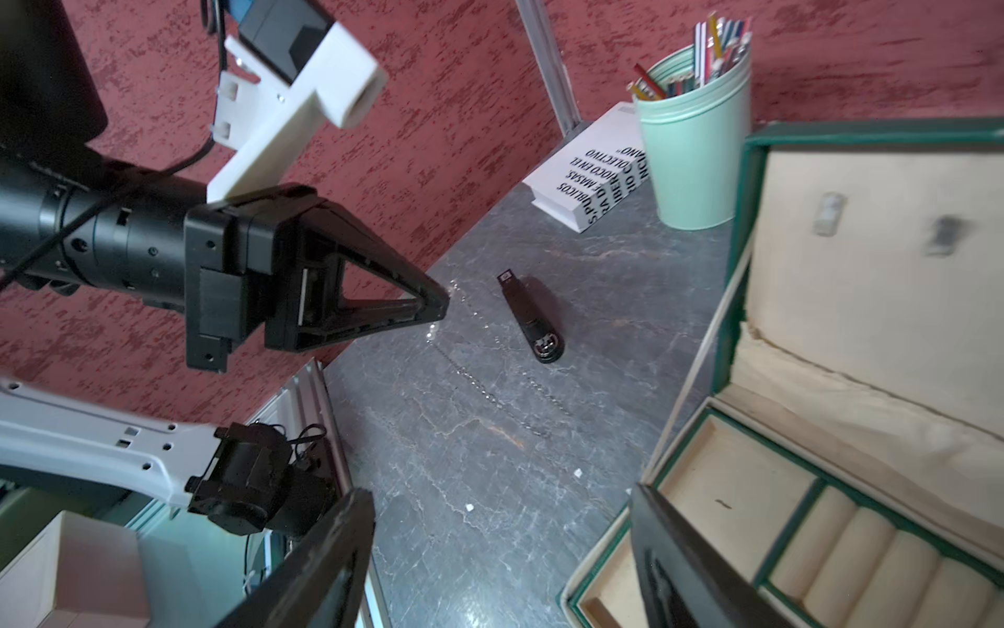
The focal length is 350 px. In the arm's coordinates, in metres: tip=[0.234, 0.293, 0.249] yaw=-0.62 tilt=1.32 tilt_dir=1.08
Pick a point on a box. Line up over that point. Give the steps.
Box: pixel (831, 469)
Spot straight below the gripper: below the picture
Gap right in the picture ≈ 0.124 m
Gap up in the picture ≈ 0.055 m
Picture right, in the arm's axes = (cos(yaw), sin(yaw)) = (cos(-0.62), sin(-0.62)) = (0.814, -0.581)
Picture up, in the arm's axes = (-sin(yaw), cos(yaw)) = (0.581, 0.814)
Move = gap right × picture right + gap up × picture up = 0.124 × (0.814, -0.581) + 0.055 × (0.581, 0.814) = (0.133, -0.027) m
Target = tip + move = (0.234, 0.293) + (0.133, -0.027) = (0.367, 0.266) m
Length of the move = √(0.133² + (-0.027)²) = 0.136 m
Lined up already (within 0.02 m)? 0.136 ≥ 0.02, so no
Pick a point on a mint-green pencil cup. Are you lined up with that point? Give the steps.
Mint-green pencil cup: pixel (695, 127)
Spot straight below the gripper: below the picture
Gap right in the picture ≈ 0.167 m
Gap up in the picture ≈ 0.333 m
Picture right, in the arm's axes = (cos(yaw), sin(yaw)) = (cos(-0.62), sin(-0.62)) = (0.814, -0.581)
Picture up, in the arm's axes = (-sin(yaw), cos(yaw)) = (0.581, 0.814)
Move = gap right × picture right + gap up × picture up = 0.167 × (0.814, -0.581) + 0.333 × (0.581, 0.814) = (0.329, 0.174) m
Target = tip + move = (0.234, 0.293) + (0.329, 0.174) = (0.563, 0.467) m
Length of the move = √(0.329² + 0.174²) = 0.372 m
Lined up (within 0.02 m)? 0.372 ≥ 0.02, so no
